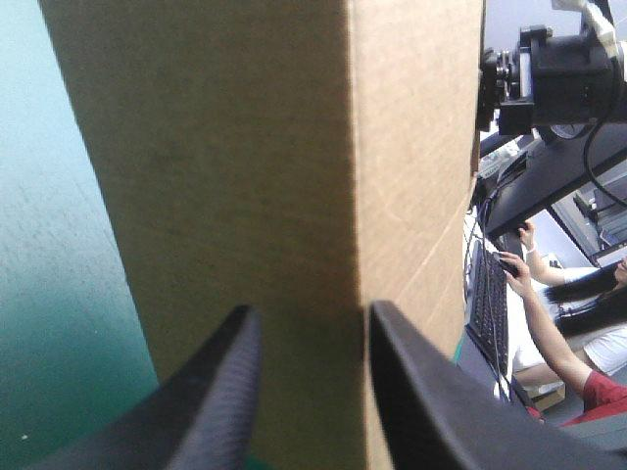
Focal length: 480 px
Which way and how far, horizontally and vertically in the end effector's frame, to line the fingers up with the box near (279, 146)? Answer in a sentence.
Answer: The gripper should go 0.8cm to the left and 4.7cm up.
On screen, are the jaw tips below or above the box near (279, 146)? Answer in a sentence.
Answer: The jaw tips appear below the box near (279, 146) in the frame.
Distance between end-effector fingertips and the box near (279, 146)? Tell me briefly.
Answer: My estimate: 4.8cm.
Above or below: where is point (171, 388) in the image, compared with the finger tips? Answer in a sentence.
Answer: Point (171, 388) appears below the finger tips in the image.
